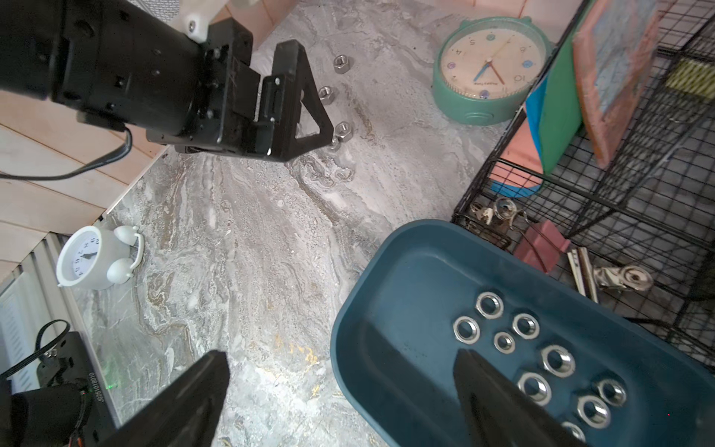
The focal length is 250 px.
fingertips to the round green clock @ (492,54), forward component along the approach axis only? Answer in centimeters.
About 29.7 centimeters.
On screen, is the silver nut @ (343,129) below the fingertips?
No.
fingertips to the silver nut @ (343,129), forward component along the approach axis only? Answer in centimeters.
About 31.6 centimeters.
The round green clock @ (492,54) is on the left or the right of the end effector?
Right.
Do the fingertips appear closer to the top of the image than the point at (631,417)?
Yes.
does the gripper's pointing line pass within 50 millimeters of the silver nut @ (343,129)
Yes.
